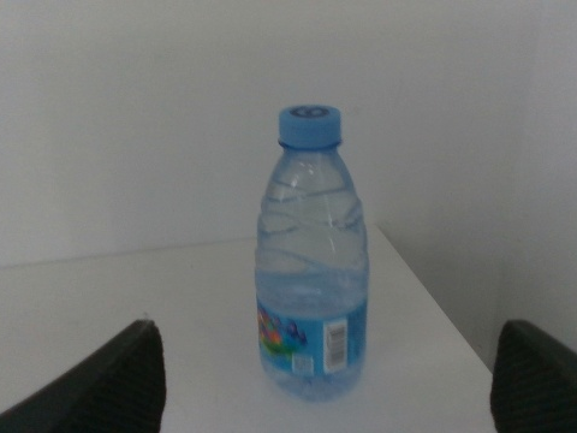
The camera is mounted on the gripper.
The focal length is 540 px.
width of the bottle near (311, 272) in scene: 5.9 cm
the bottle near (311, 272) observed depth: 27.2 cm
